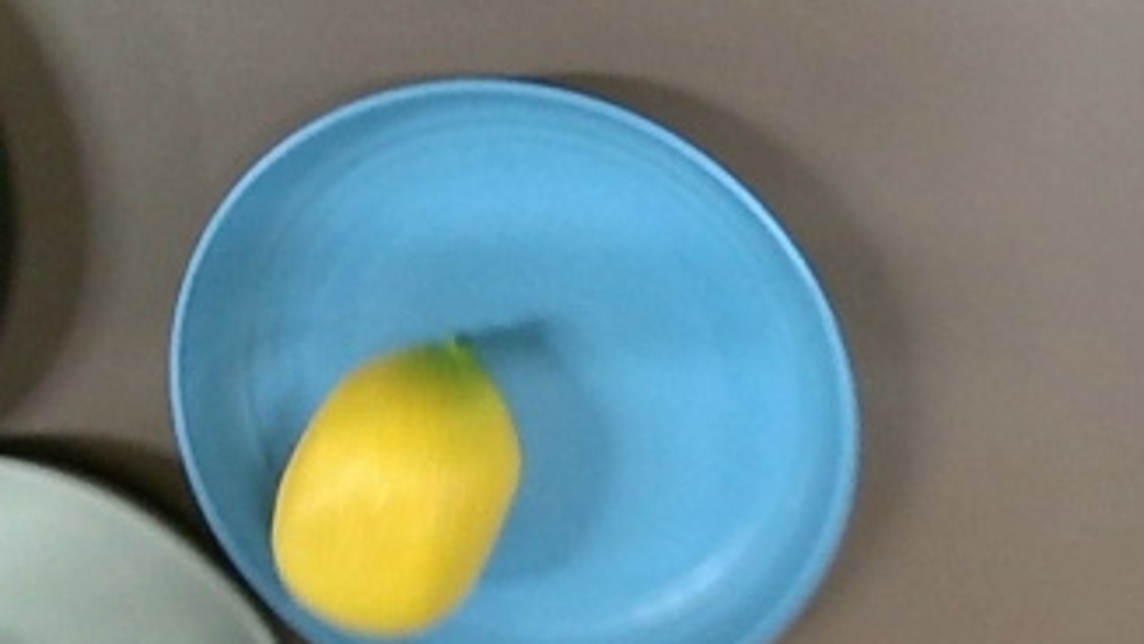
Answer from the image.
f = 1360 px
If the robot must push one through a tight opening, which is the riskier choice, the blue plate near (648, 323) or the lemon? The blue plate.
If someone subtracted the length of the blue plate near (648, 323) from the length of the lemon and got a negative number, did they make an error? No.
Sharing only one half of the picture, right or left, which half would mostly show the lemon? Left.
